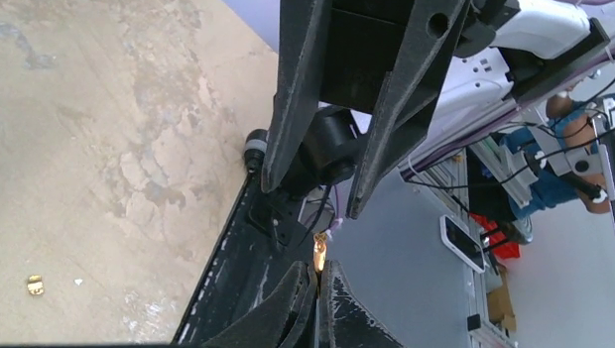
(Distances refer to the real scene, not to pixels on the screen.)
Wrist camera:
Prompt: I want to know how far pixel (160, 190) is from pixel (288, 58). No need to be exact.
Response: 0.34 m

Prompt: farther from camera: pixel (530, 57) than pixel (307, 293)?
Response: yes

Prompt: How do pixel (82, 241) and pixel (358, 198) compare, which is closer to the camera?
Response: pixel (358, 198)

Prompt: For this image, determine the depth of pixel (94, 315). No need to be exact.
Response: 0.37 m

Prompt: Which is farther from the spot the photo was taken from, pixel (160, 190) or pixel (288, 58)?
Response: pixel (160, 190)

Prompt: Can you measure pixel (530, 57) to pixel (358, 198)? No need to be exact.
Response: 0.41 m

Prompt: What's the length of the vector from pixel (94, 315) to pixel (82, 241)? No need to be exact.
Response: 0.07 m

